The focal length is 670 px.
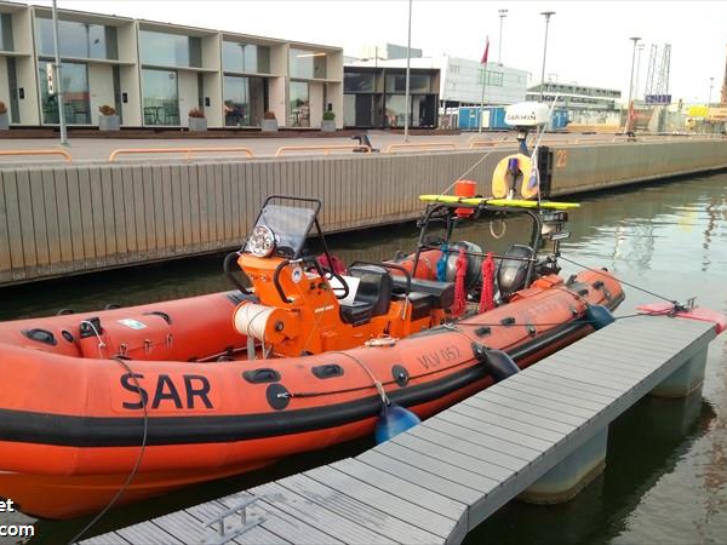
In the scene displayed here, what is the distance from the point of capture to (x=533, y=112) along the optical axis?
8421mm

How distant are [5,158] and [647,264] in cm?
1208

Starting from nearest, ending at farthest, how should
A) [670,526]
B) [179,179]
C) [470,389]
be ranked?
[670,526], [470,389], [179,179]

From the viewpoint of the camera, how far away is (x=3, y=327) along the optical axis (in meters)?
5.20

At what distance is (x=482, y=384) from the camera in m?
6.19

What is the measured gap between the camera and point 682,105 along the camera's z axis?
6386 cm

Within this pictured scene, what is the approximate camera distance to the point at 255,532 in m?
3.44

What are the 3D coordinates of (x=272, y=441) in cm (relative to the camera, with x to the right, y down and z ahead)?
(-64, 117, 465)

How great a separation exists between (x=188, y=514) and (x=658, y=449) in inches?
177

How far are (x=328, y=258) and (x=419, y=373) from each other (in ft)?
4.28

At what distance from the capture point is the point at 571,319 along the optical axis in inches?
297

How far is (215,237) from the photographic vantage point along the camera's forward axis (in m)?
12.3

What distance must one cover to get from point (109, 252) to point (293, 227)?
6.22 meters

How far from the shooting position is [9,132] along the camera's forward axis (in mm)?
18774

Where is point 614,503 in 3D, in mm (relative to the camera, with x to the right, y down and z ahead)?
(1959, 1801, 5302)

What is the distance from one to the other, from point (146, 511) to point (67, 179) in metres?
6.86

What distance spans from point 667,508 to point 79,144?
632 inches

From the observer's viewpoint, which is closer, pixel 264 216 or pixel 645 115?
pixel 264 216

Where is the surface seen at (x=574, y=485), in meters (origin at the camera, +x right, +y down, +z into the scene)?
(1.61, 1.62, 5.16)

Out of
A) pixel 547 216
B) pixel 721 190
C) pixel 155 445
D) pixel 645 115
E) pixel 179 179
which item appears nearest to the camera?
pixel 155 445

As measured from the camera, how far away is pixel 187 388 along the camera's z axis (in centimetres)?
442

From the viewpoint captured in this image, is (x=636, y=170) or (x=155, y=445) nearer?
(x=155, y=445)

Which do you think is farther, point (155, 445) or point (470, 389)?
point (470, 389)
